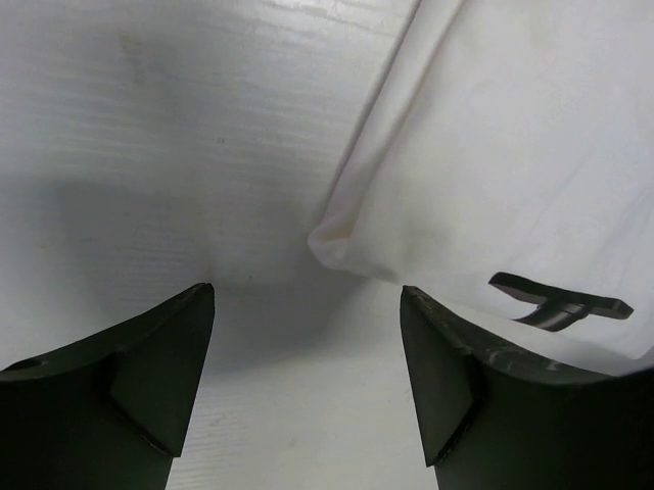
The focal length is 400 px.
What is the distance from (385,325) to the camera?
18.9cm

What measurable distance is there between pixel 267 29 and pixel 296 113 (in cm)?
2.5

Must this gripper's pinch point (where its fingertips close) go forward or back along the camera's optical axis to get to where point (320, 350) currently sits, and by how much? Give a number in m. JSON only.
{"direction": "forward", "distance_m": 0.036}

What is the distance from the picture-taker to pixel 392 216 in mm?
158

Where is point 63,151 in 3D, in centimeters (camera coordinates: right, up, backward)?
(-7.4, 2.8, -11.5)

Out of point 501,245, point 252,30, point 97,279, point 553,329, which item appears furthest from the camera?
point 553,329

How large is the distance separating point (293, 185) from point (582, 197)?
0.136 m

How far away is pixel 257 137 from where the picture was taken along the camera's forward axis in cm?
12.8

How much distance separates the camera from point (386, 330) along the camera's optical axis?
0.191m

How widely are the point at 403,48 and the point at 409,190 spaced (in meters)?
0.050

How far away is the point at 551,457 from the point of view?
56 millimetres

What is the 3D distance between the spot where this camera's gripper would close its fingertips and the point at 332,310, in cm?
3.0

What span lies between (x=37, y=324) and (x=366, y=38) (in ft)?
0.483

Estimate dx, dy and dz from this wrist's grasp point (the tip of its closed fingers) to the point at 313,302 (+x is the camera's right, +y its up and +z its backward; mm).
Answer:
(3, -6, -20)

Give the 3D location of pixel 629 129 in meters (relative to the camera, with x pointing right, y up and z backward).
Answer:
(0.132, 0.051, -0.169)

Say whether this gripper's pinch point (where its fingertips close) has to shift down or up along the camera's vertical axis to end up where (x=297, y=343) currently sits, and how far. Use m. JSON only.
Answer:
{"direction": "down", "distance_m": 0.026}

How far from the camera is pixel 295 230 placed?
15.0 cm

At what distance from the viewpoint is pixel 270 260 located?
0.153m

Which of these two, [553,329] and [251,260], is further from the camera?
[553,329]

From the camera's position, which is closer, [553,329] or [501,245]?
[501,245]

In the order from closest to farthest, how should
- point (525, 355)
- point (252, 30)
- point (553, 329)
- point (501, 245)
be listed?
point (525, 355) < point (252, 30) < point (501, 245) < point (553, 329)

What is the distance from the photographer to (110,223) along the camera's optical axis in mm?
129

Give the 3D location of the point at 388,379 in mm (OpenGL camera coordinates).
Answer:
(37, -69, -210)

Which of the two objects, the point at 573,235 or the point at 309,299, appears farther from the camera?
the point at 573,235

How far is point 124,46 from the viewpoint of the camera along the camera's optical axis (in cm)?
10.7

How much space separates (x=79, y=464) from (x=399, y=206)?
0.126m

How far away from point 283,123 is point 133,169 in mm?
49
